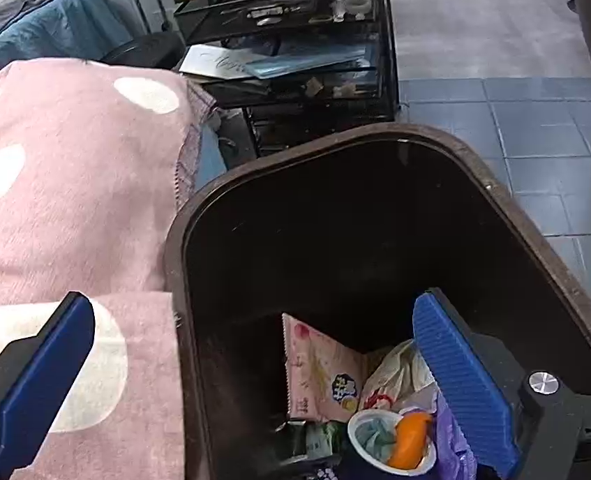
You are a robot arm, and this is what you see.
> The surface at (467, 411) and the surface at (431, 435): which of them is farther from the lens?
My answer is the surface at (431, 435).
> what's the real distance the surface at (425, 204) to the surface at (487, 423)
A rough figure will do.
It's about 26cm.
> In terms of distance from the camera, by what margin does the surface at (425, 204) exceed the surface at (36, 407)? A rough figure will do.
Around 25cm deeper.
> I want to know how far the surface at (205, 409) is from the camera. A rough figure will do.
Its depth is about 19cm.
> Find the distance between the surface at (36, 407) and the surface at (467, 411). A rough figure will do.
Around 9cm, point to point.
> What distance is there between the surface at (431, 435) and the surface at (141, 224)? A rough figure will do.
Around 33cm.
